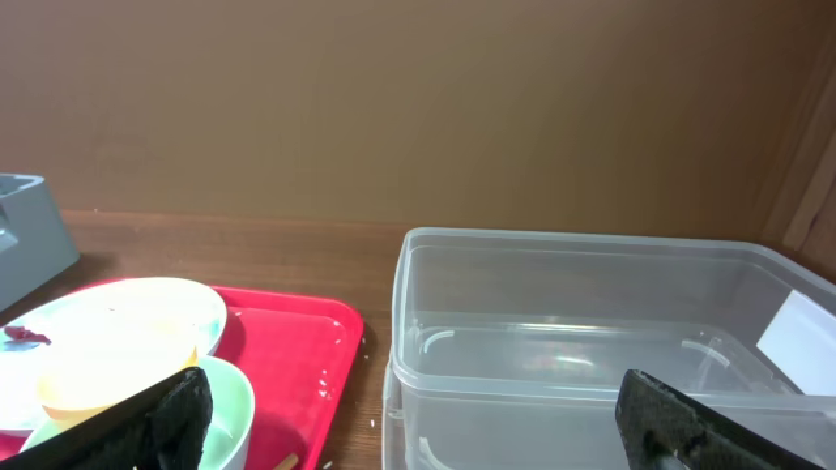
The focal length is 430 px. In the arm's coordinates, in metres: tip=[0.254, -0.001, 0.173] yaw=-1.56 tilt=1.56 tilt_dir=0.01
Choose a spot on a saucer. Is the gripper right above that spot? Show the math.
Saucer: at (229, 393)
Going straight down, the gripper lands: below the image
Offset right in the image: about -0.119 m
Offset up in the image: about 0.136 m
Image right, in the arm's axes = (cos(yaw), sin(yaw)) = (cos(-1.56), sin(-1.56)) = (0.011, -1.000)
Image up, in the arm's axes = (-sin(yaw), cos(yaw)) = (1.000, 0.011)
Move = offset right * image right + offset up * image up = -0.119 * (0.011, -1.000) + 0.136 * (1.000, 0.011) = (0.135, 0.120) m
Goal = tip + move = (0.254, -0.001) + (0.135, 0.120) = (0.389, 0.119) m
Distance to move = sqrt(0.135^2 + 0.120^2) = 0.181 m
Lined up (within 0.02 m)? 0.181 >= 0.02, so no
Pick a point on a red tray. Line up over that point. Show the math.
Red tray: at (302, 341)
Going straight down, the gripper lands: below the image
Offset right in the image: about -0.095 m
Offset up in the image: about 0.234 m
Image right, in the arm's axes = (cos(yaw), sin(yaw)) = (cos(-1.56), sin(-1.56)) = (0.011, -1.000)
Image up, in the arm's axes = (-sin(yaw), cos(yaw)) = (1.000, 0.011)
Move = offset right * image right + offset up * image up = -0.095 * (0.011, -1.000) + 0.234 * (1.000, 0.011) = (0.233, 0.098) m
Goal = tip + move = (0.254, -0.001) + (0.233, 0.098) = (0.487, 0.097) m
Distance to move = sqrt(0.233^2 + 0.098^2) = 0.253 m
Already lined up (within 0.02 m)? 0.253 >= 0.02, so no
